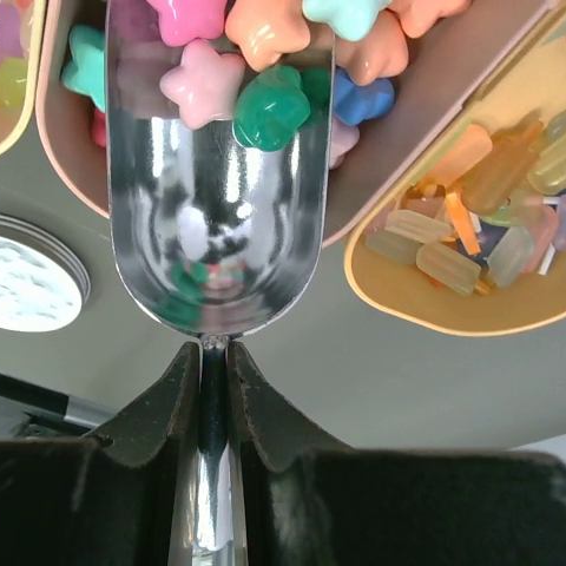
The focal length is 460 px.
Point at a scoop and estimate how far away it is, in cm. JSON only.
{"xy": [216, 218], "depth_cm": 13.1}
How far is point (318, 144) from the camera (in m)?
0.123
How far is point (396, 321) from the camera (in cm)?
26.5
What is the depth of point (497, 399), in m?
0.333
